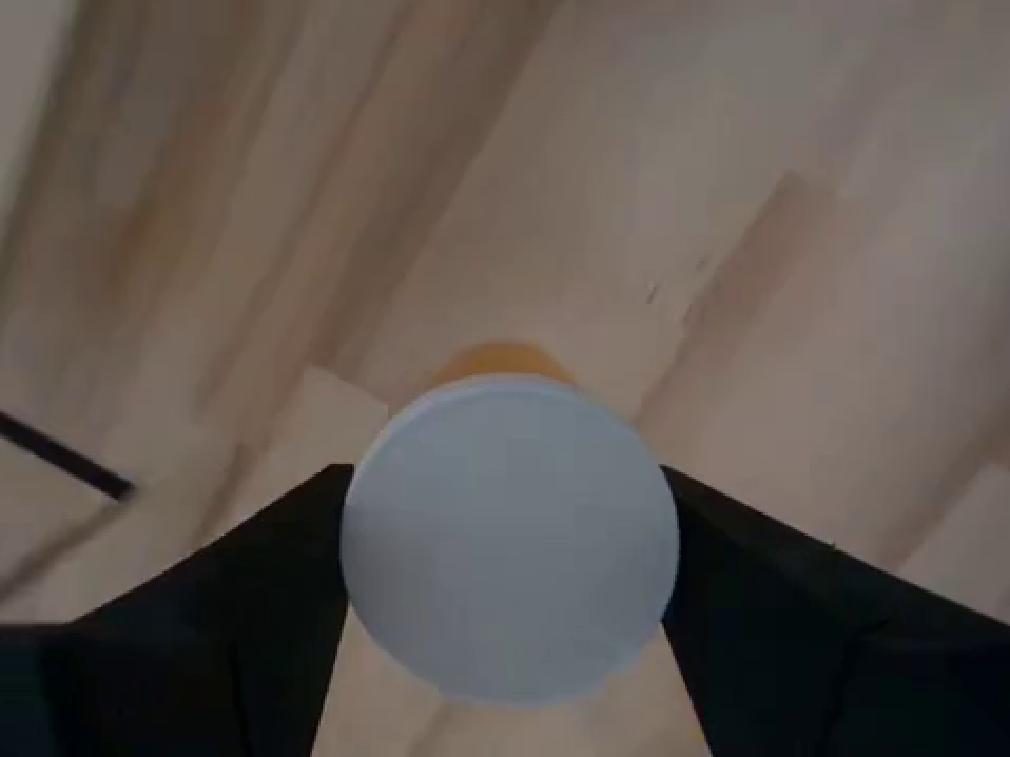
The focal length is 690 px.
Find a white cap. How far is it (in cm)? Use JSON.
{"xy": [511, 526], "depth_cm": 8.6}
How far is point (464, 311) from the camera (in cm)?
29.1
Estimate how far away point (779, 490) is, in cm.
29.9
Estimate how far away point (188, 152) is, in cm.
28.5
